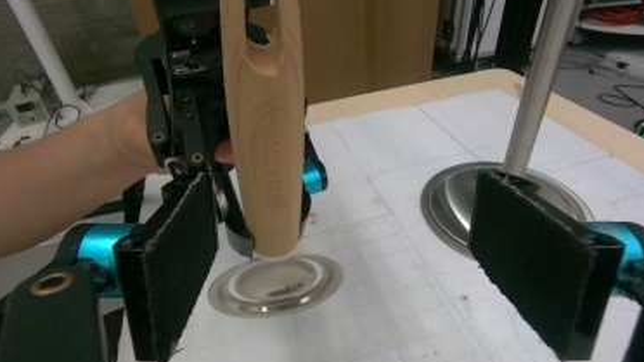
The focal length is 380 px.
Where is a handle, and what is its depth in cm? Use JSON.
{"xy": [262, 135], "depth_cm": 11.5}
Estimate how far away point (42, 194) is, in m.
0.30
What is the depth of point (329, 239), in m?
0.34
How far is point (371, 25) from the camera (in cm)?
178.0
